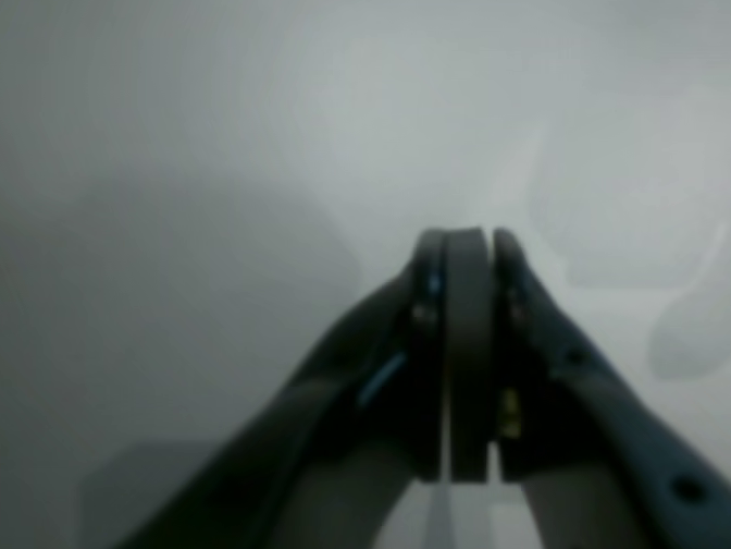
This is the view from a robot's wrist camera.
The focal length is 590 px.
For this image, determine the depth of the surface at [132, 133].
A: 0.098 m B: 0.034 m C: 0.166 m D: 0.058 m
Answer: C
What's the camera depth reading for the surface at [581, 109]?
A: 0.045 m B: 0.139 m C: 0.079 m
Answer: B
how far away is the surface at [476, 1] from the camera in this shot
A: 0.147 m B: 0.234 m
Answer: A
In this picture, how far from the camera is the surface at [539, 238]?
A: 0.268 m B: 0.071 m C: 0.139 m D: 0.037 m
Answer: C
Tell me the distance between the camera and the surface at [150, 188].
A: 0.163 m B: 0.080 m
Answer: A
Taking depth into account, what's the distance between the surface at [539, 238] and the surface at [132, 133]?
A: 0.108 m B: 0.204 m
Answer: A
